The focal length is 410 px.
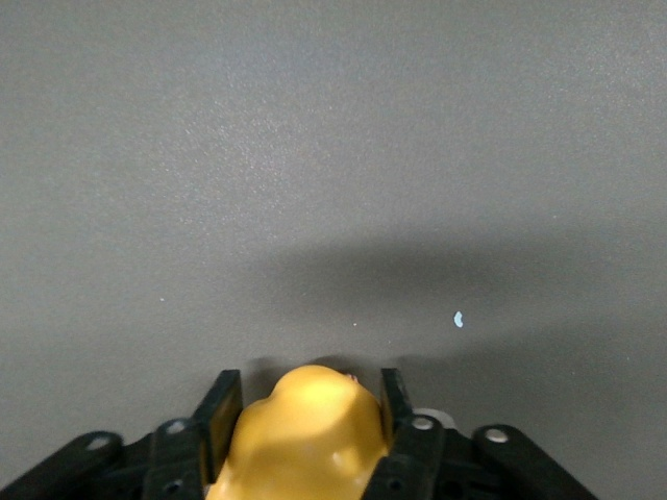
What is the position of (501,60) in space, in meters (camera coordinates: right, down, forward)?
(0.067, -0.079, 0.162)

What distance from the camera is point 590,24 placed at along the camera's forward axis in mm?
160

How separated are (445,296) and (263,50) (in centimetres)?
12.7

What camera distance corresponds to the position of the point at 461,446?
0.369 ft

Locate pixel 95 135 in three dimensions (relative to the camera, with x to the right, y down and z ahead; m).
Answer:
(-0.102, -0.050, 0.169)

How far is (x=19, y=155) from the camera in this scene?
6.69 inches

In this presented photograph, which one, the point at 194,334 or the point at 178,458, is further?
the point at 194,334

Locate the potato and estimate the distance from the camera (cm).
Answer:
(303, 431), 13.3 cm

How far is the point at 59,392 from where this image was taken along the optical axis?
18.0 cm

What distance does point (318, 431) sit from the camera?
133mm

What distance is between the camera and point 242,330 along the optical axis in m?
0.176

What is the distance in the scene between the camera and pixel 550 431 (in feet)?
0.584

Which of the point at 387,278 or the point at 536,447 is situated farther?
the point at 387,278

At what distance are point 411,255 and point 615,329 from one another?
9.4 cm

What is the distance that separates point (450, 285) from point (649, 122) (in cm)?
10.5

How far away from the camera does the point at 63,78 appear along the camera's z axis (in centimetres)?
16.6

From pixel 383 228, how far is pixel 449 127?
50mm
